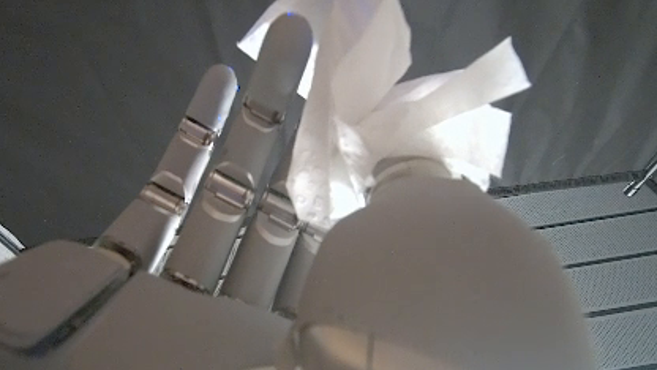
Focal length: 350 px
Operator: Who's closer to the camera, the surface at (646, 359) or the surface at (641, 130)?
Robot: The surface at (641, 130).
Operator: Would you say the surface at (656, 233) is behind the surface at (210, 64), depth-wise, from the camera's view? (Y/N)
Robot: Y.
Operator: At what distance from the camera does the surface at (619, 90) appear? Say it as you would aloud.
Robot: Seventy-five centimetres.
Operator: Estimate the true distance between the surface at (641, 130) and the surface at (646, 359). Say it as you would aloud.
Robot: Eighty-three centimetres.
